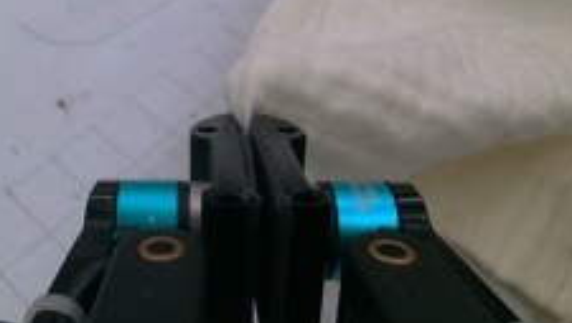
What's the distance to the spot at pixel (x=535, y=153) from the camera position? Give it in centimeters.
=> 20.4
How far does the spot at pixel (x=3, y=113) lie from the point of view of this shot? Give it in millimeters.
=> 200
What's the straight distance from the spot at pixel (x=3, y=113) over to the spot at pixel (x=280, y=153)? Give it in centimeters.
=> 15.1
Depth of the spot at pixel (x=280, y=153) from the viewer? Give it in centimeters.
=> 9.6
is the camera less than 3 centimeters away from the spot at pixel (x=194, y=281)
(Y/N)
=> N.
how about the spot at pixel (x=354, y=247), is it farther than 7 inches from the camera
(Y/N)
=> N.
